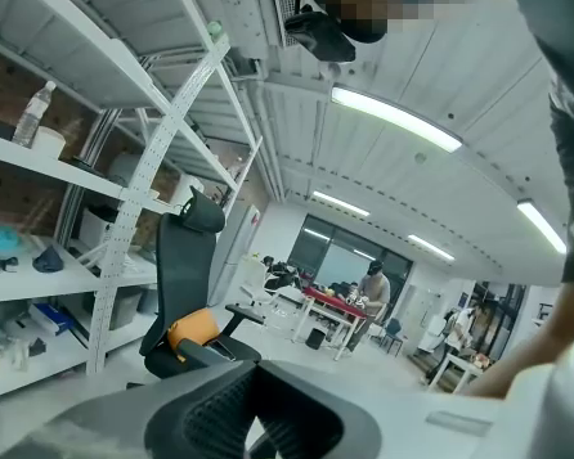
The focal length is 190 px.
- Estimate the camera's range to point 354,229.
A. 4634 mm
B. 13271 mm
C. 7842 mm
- A.
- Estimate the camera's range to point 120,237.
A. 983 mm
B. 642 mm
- B.
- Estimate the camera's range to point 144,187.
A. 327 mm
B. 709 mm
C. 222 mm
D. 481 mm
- B.
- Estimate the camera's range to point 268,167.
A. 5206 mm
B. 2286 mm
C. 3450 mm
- C.
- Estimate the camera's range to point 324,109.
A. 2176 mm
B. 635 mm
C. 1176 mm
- A.
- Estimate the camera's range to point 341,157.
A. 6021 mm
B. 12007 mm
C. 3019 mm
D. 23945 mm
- C.
